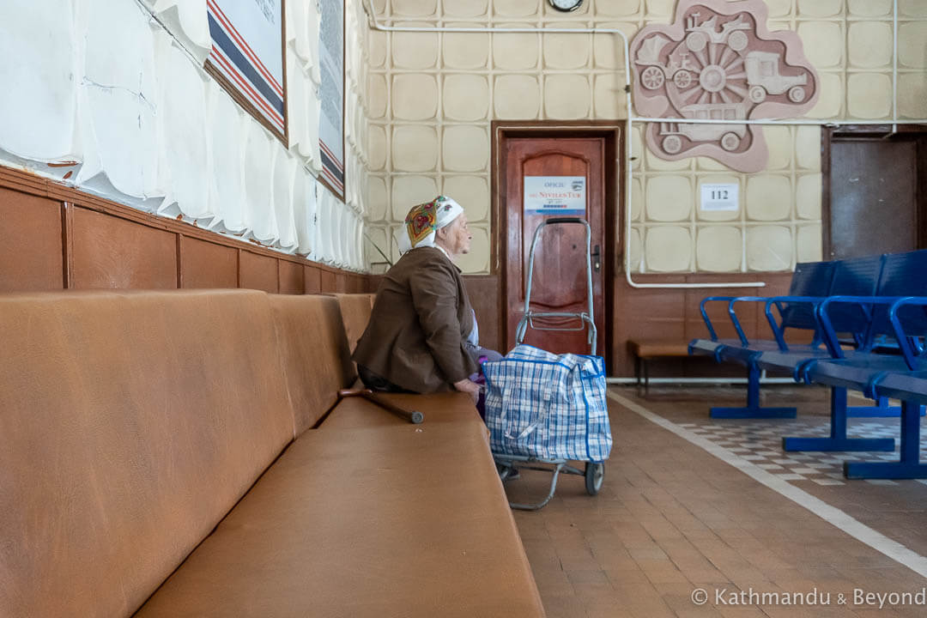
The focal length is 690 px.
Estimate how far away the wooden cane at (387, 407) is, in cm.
227.5
